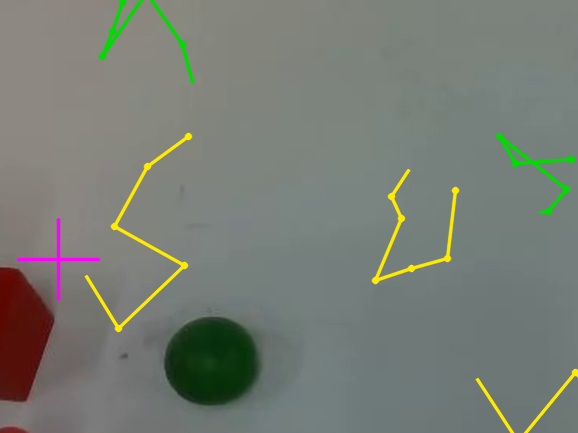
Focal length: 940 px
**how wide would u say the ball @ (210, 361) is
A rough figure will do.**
0.04 m.

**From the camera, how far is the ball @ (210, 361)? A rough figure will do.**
0.45 m.

